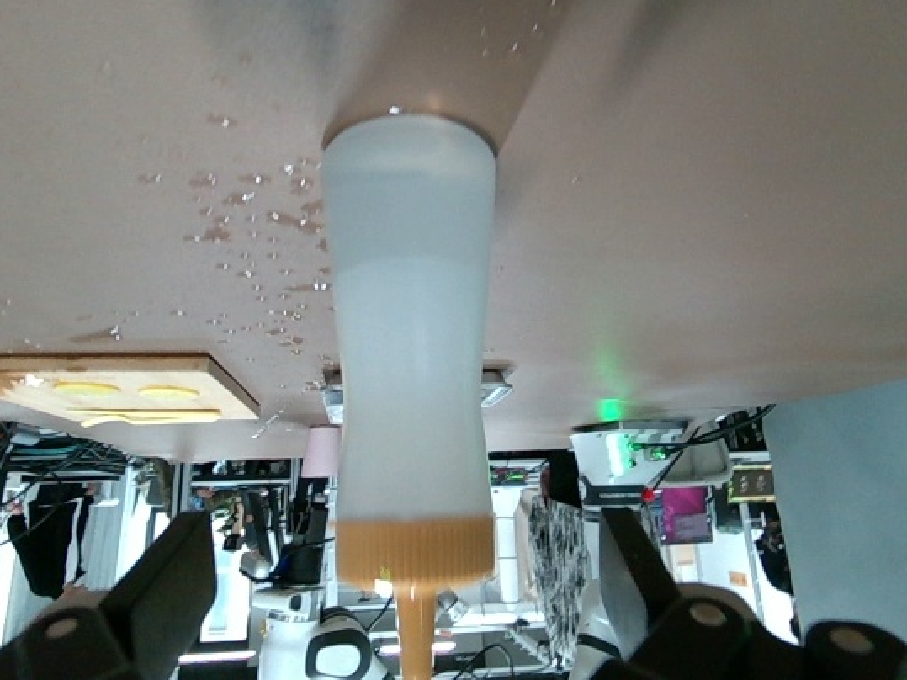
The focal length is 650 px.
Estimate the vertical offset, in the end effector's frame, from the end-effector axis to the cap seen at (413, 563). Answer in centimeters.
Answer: You'd move 2.7 cm down.
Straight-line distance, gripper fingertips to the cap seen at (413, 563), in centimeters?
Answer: That's about 3.6 cm.
